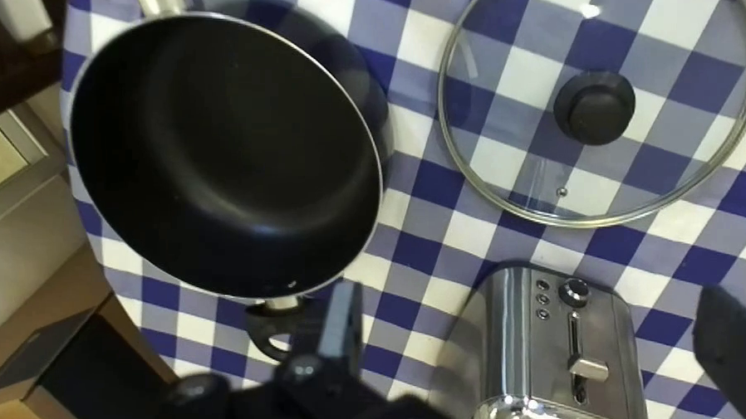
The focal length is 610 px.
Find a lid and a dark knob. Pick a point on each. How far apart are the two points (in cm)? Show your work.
Lid: at (605, 60), depth ~ 48.2 cm
Dark knob: at (594, 108), depth ~ 45.0 cm
Offset in the image plane ~ 4.8 cm
Depth offset = 48.2 - 45.0 = 3.2 cm
Distance = sqrt(offset in the image plane**2 + depth offset**2) = sqrt(4.8**2 + 3.2**2) = 5.8 cm
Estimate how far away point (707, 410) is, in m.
0.673
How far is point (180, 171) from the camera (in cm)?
58.4
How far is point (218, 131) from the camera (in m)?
0.566
